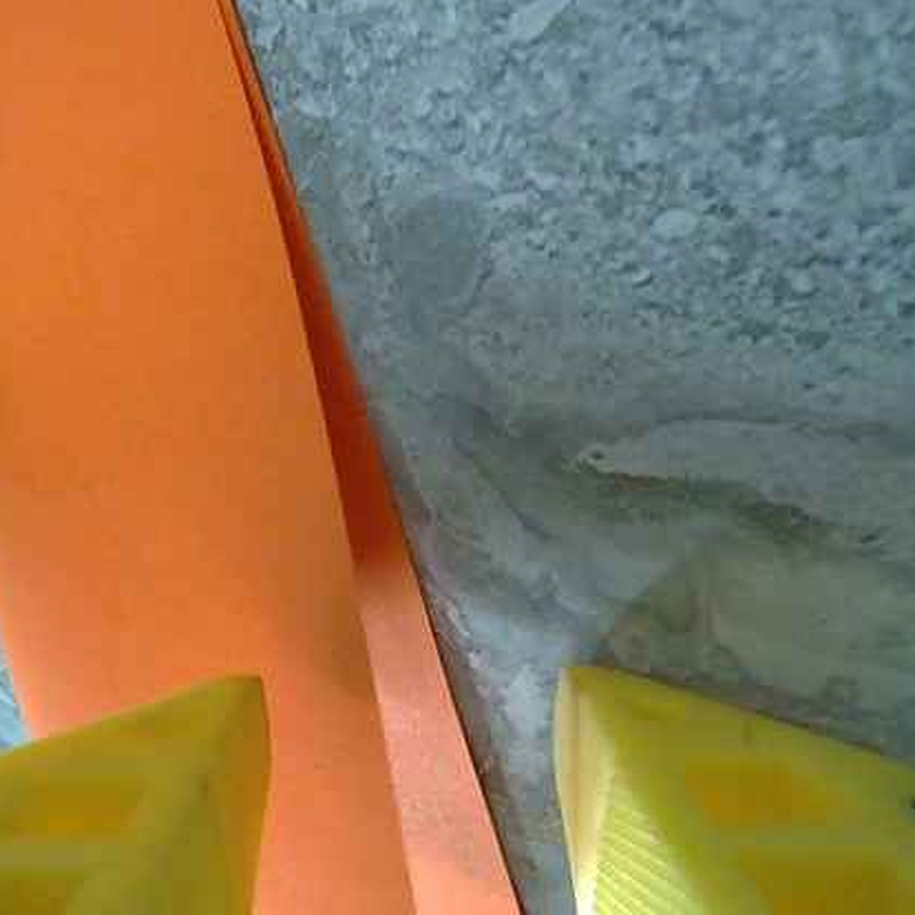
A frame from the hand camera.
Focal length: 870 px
the orange sheet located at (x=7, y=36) side-to-side offset from the fingertips = Left 5.1 centimetres.
end effector advance needed to reach the orange sheet = 4.8 centimetres.
